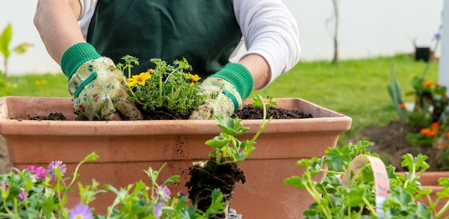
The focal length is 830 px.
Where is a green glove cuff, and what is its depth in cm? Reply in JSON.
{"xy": [237, 78], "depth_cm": 170.0}
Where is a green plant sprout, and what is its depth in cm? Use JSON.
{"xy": [164, 86], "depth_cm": 157.2}
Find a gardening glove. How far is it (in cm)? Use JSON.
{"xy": [96, 85], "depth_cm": 156.9}
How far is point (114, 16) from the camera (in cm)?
199.7
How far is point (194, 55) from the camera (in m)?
1.995
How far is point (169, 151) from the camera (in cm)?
149.9
